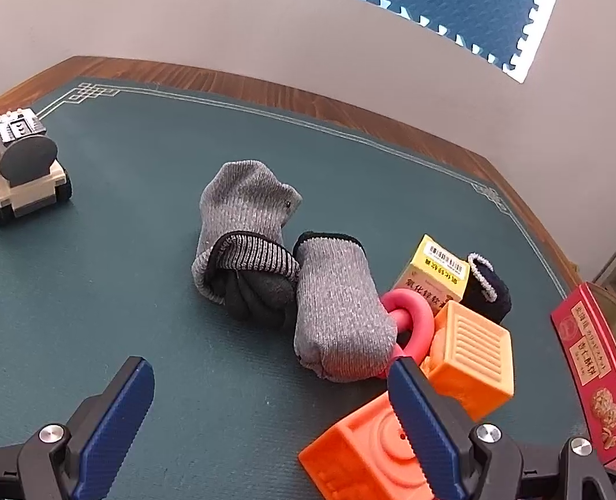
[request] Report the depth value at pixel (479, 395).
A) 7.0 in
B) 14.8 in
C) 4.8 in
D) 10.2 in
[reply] A
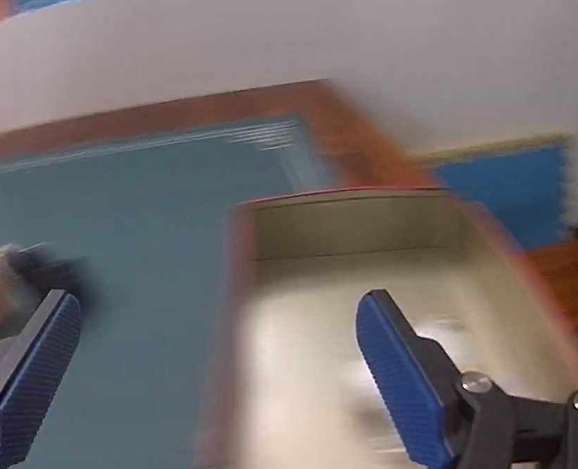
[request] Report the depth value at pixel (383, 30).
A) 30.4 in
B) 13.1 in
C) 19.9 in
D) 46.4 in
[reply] A
